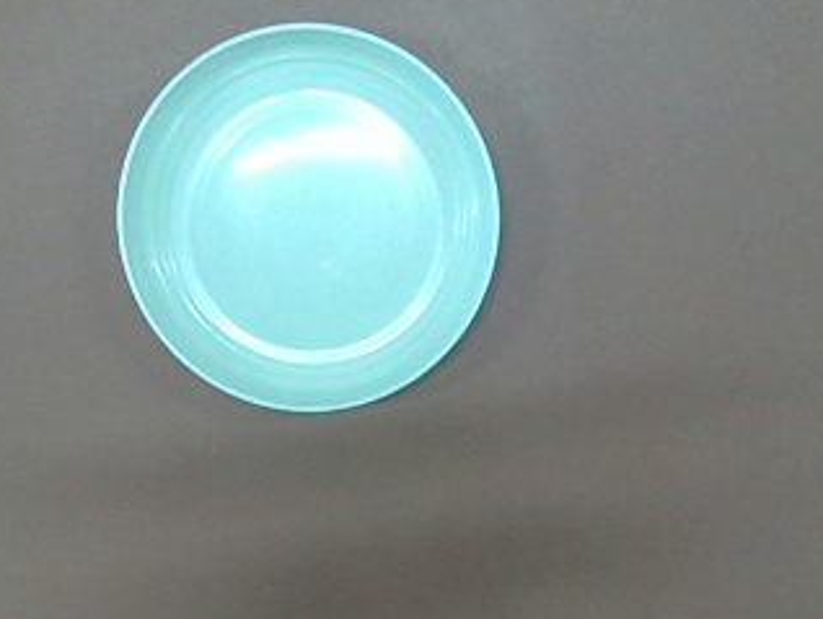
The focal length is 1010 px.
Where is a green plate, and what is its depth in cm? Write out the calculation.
Pixel: (309, 213)
Edge pixels: (307, 24), (307, 410)
Size in pixels = 410 − 24 = 386 px
Actual size ≈ 19.9 cm
Distance from the camera = focal length × actual size / size in pixels = 1010 × 19.9 / 386 = 52.1 cm
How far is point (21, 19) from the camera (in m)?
0.53
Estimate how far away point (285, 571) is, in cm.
58.0
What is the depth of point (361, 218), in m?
0.53
